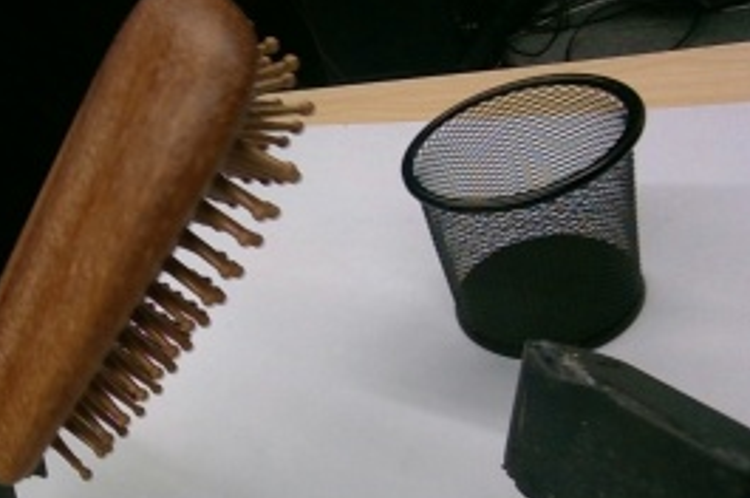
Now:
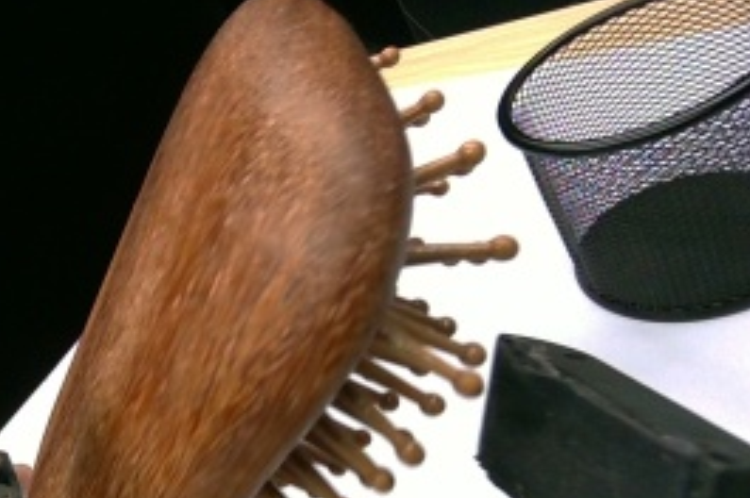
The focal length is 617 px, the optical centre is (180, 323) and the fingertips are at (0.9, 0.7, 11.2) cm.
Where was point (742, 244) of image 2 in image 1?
[586, 298]
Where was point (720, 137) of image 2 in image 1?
[574, 209]
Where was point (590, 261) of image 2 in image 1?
[468, 302]
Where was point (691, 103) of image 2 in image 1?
[558, 177]
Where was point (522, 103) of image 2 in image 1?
[422, 159]
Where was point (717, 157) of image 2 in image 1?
[571, 224]
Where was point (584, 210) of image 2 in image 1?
[466, 258]
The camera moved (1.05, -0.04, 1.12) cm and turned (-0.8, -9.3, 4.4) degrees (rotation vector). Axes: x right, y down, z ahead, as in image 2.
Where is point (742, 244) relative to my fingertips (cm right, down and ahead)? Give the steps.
In image 1: (586, 298)
Lens distortion: small
Without the rotation = (586, 298) rotated by (0.8, 9.3, -4.4) degrees = (745, 246)
Shift in x = 745 - 742 = 3 px, too small to triangulate
Depth: about 21.9 cm
Right of the camera: about 20.2 cm
Down from the camera: about -2.8 cm
Offset = (right, down, depth) - fingertips = (20.2, -2.8, 21.9) - (0.9, 0.7, 11.2) = (19.3, -3.5, 10.7) cm
Between the fingers? no
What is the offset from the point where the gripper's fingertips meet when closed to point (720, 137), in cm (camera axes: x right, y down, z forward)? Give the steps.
In image 1: (574, 209)
Lens distortion: small
Without the rotation = (574, 209) rotated by (0.8, 9.3, -4.4) degrees = (722, 146)
Shift in y = 146 - 137 = 9 px, too small to triangulate
Depth: about 19.3 cm
Right of the camera: about 17.1 cm
Down from the camera: about -5.9 cm
Offset = (right, down, depth) - fingertips = (17.1, -5.9, 19.3) - (0.9, 0.7, 11.2) = (16.2, -6.6, 8.1) cm
Between the fingers? no
